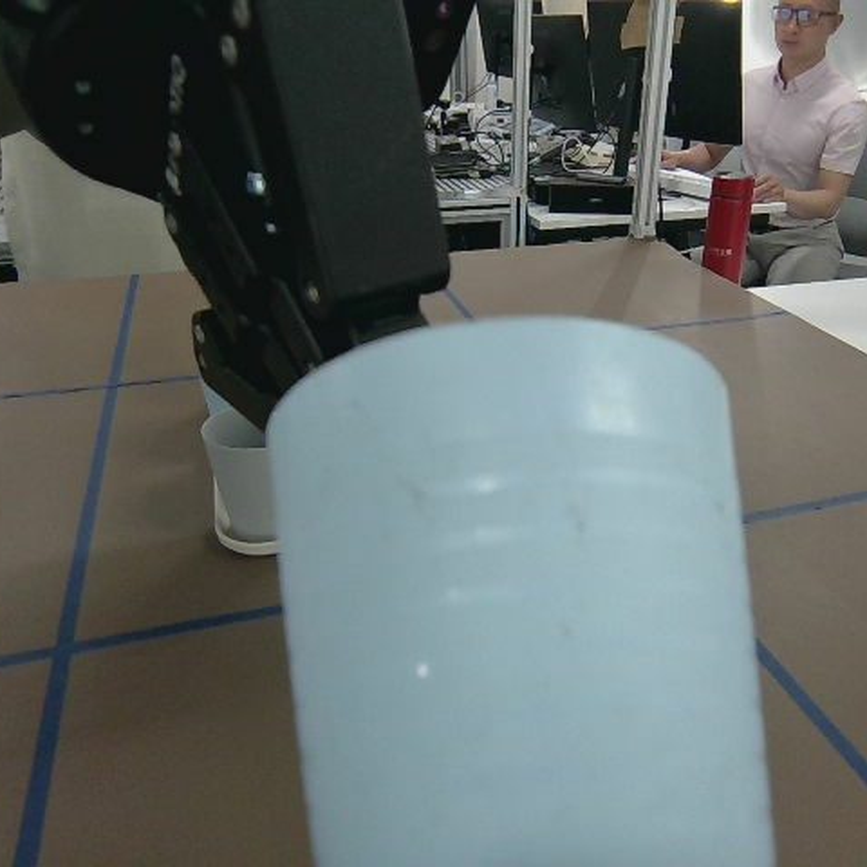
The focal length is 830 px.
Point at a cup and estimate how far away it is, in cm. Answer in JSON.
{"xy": [519, 633], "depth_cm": 11.9}
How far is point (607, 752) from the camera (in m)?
0.118
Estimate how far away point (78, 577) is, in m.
0.561
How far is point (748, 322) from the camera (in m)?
1.044
